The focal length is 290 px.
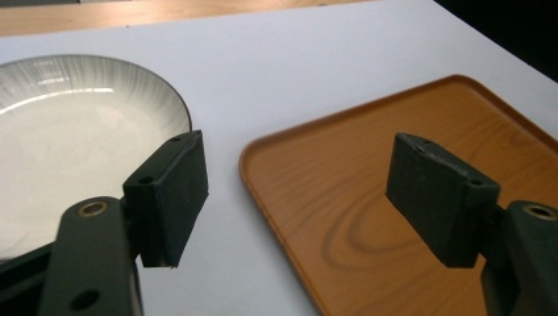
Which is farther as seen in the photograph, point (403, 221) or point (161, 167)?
point (403, 221)

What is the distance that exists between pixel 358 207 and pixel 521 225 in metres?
0.19

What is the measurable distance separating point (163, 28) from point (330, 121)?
0.24m

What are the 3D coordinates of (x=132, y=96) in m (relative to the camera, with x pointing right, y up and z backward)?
(-0.133, 0.056, -0.260)

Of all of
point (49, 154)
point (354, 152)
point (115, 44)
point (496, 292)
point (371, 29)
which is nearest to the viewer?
point (496, 292)

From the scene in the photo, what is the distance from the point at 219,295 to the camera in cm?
18.7

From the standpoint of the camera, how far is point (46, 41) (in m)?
0.30

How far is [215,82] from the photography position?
12.16 inches

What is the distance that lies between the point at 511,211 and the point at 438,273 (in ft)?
0.62

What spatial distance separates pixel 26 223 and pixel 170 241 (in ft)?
0.58

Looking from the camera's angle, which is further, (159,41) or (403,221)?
(159,41)

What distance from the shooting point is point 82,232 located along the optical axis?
0.06m

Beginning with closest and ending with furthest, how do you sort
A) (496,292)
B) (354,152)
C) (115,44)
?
(496,292), (354,152), (115,44)

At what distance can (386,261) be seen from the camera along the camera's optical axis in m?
0.22

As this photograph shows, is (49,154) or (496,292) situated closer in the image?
(496,292)

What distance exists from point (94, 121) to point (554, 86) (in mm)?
669

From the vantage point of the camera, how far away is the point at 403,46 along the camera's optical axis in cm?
44.7

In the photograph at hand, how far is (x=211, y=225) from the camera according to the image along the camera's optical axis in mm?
213

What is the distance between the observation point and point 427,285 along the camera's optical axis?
21.7cm

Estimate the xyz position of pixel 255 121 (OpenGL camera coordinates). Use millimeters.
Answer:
(-22, 36, -285)

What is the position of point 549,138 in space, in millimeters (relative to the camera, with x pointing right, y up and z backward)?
(339, 23, -353)

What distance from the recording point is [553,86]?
0.47 meters

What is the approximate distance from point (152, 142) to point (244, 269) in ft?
0.42
